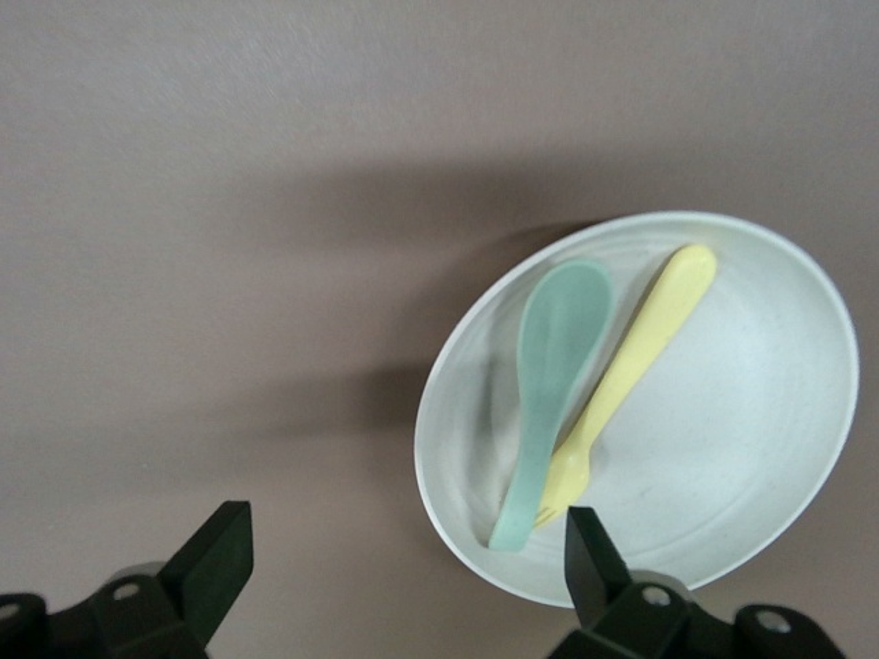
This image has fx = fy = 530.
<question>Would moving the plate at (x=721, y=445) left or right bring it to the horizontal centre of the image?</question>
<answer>left</answer>
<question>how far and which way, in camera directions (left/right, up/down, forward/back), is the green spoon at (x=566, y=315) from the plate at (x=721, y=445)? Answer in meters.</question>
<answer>left by 0.090, up by 0.064, back by 0.046</answer>
